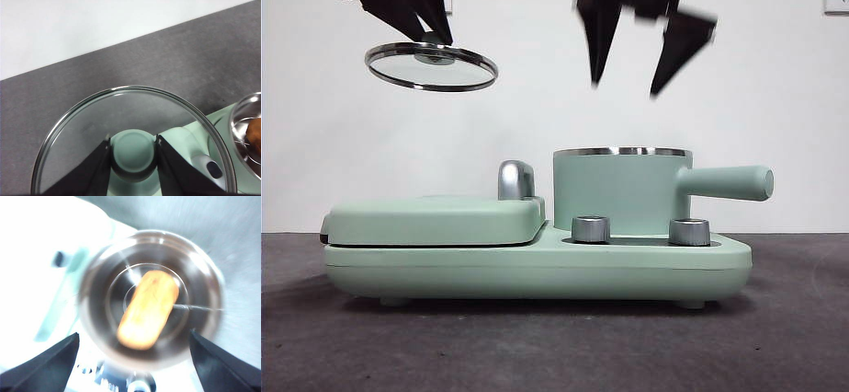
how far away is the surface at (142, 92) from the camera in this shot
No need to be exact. around 19 centimeters
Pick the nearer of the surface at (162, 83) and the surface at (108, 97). the surface at (108, 97)
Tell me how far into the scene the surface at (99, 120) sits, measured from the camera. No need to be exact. around 18 centimeters
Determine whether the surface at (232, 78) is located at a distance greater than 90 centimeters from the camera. no
